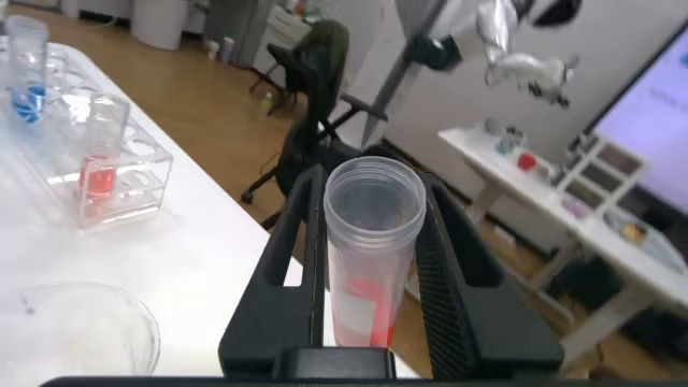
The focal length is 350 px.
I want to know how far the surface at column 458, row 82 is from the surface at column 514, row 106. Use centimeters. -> Approx. 48.2 centimeters.
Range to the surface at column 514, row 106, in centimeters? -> Approx. 265.7 centimeters.
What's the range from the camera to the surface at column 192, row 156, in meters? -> Approx. 1.773 meters.
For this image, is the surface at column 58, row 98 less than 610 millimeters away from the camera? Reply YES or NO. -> YES.
